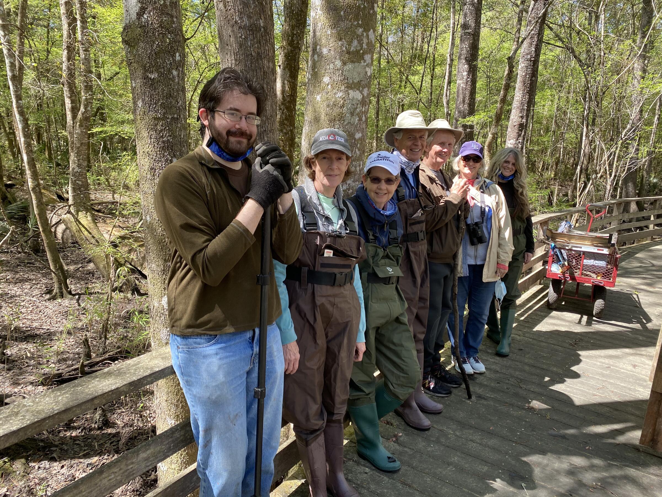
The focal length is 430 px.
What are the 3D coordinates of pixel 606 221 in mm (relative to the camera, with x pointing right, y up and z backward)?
(5935, 574, -9297)

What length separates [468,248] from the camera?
4.32m

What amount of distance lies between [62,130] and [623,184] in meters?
21.1

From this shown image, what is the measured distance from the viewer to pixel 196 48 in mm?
11828

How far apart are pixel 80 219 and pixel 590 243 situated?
32.2 feet

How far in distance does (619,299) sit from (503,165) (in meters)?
4.28

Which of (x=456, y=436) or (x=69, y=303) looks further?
(x=69, y=303)

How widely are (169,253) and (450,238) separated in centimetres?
234

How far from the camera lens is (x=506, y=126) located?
2019 cm

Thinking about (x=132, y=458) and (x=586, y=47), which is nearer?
(x=132, y=458)

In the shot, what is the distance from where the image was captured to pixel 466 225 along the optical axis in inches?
166

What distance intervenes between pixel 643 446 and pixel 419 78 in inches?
703

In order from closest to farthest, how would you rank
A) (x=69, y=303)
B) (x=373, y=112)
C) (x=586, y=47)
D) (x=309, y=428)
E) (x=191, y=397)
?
(x=191, y=397), (x=309, y=428), (x=69, y=303), (x=586, y=47), (x=373, y=112)

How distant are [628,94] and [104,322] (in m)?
13.0

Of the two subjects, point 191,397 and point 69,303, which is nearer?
point 191,397

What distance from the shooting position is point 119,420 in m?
5.41

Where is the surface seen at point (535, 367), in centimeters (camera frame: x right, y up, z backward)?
(226, -132, -475)

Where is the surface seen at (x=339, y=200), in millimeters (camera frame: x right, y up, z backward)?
(51, 290, -2623)

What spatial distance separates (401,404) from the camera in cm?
362

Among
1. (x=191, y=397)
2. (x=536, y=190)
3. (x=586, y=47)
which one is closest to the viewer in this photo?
(x=191, y=397)

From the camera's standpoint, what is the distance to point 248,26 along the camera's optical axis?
10.2ft

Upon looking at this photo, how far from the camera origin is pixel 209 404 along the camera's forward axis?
6.09 feet

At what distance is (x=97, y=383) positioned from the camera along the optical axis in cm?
182
